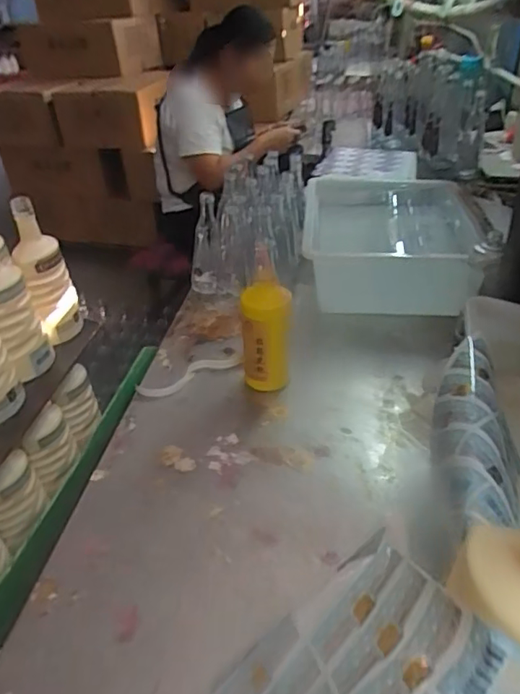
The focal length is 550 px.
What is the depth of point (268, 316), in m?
0.87
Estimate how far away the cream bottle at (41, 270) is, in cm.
92.5
